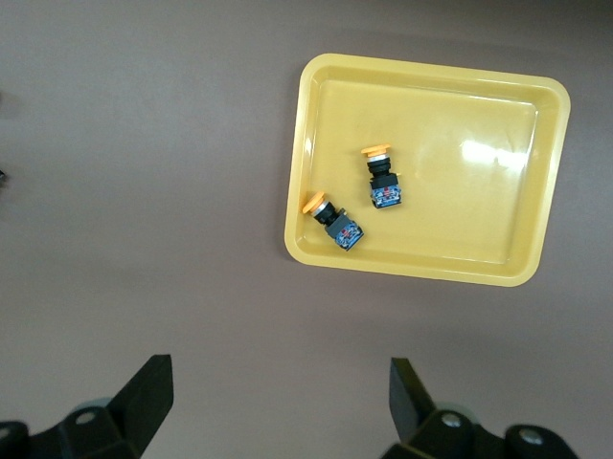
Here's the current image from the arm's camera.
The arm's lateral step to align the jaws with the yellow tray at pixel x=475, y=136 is 0.23 m to the right.
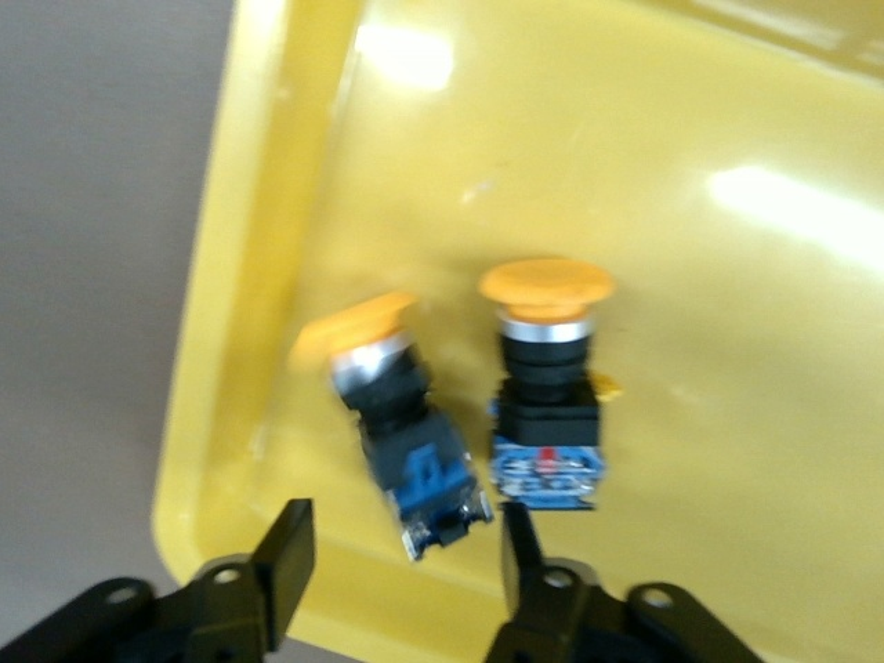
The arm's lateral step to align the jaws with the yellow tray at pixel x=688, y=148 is 0.09 m to the right.
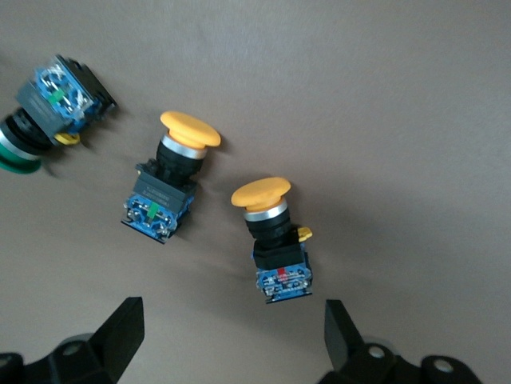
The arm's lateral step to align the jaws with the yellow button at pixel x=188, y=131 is 0.03 m to the left.
